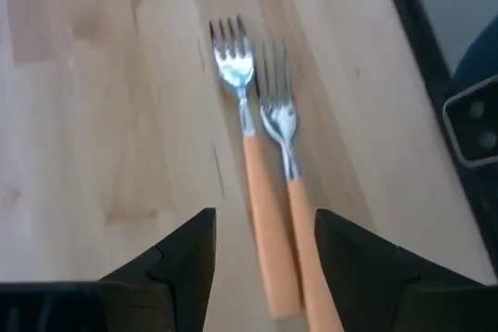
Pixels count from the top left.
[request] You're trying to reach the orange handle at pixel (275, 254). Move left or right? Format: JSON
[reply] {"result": "right"}
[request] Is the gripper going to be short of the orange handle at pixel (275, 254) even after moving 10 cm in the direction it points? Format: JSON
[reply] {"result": false}
